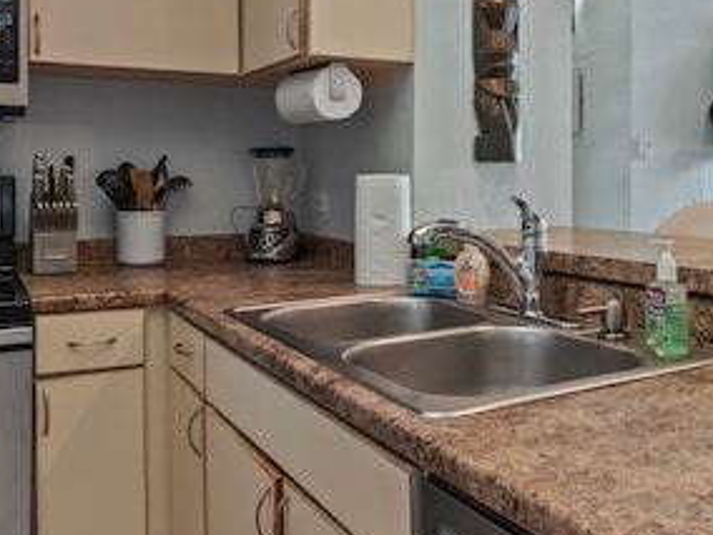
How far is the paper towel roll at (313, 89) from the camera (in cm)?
196.7
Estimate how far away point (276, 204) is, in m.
2.370
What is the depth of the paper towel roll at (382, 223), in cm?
185.2
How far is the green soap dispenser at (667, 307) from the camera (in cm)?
115.5
